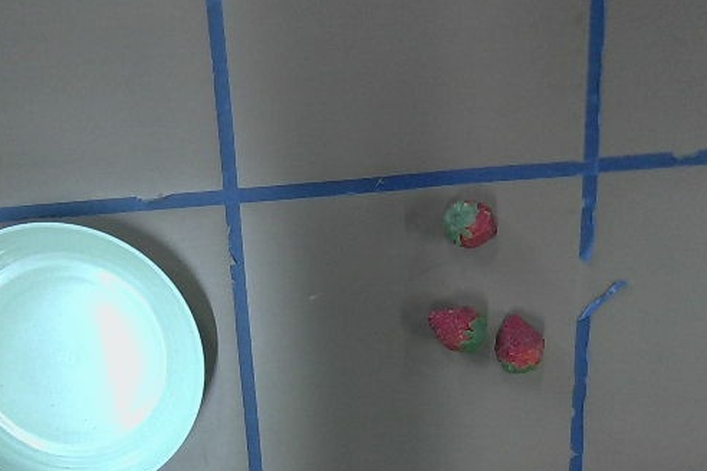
will need to grip the strawberry located at (459, 328), how wide is it
Report lengths in meters.
Answer: roughly 0.036 m
Based on this photo, what's the distance between the plate located at (59, 359) and the strawberry located at (459, 328) (meters)?
Answer: I'd say 0.276 m.
